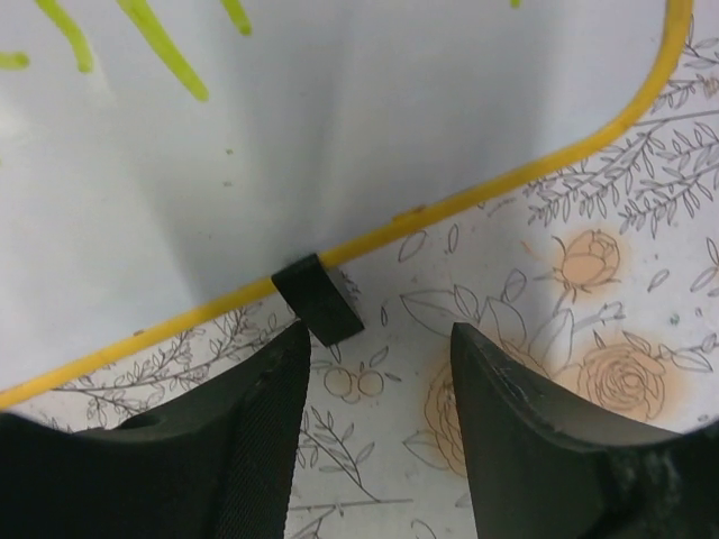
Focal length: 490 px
range to the spot at pixel <694, 88> = 147 millimeters
range to the spot at pixel <657, 275> = 144 millimeters
range to the spot at pixel <61, 382> = 139 millimeters
range to the spot at pixel <533, 63> = 102 millimeters
range to the spot at pixel <183, 276> = 121 millimeters
range to the spot at pixel <399, 517> = 150 millimeters
camera range to the spot at pixel <508, 257> = 151 millimeters
3D distance between the spot at pixel <694, 88> and the spot at pixel <657, 275> = 61 millimeters
